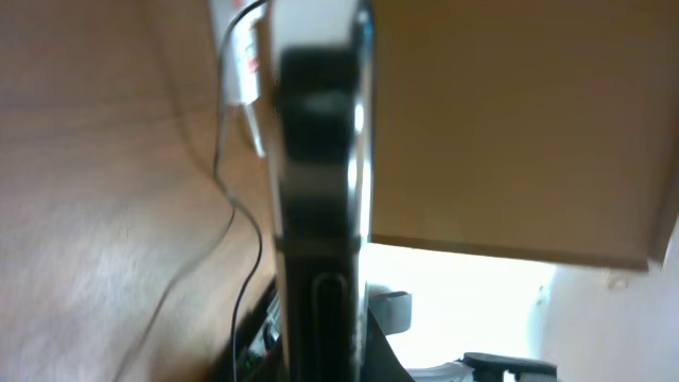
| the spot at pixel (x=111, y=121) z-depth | 29.0 cm |
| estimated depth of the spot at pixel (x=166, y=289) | 35.8 cm |
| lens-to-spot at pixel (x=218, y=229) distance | 45.0 cm |
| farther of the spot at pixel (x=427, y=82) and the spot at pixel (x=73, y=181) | the spot at pixel (x=427, y=82) |
